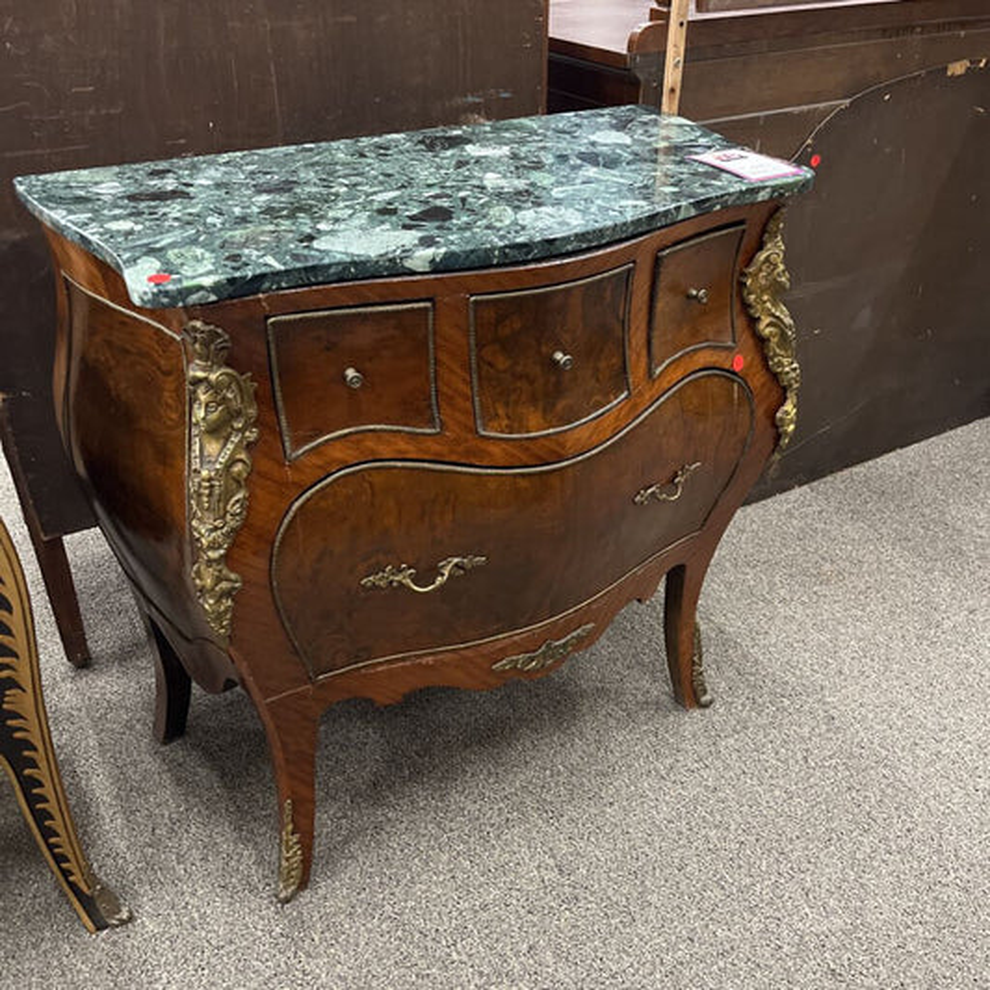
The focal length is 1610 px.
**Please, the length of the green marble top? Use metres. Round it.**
The longest measurement of the green marble top is around 0.9 meters.

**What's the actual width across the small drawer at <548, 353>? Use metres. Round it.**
Edge to edge, the small drawer at <548, 353> spans 0.2 meters.

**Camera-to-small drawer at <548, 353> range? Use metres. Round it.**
The z-distance from the camera to the small drawer at <548, 353> is 1.8 meters.

